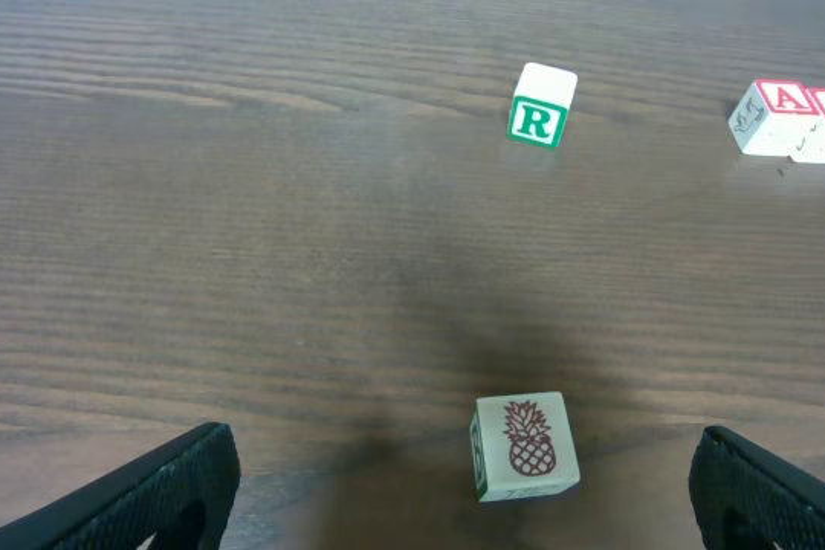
How far must the arm move sideways so the gripper is aligned with the pineapple block seen at (526, 448)? Measure in cm. Roughly is fine.
Answer: right: 2 cm
How far away does the pineapple block seen at (526, 448) sit from the point where this was shot? Measure in cm. Roughly is fine.
Answer: 16 cm
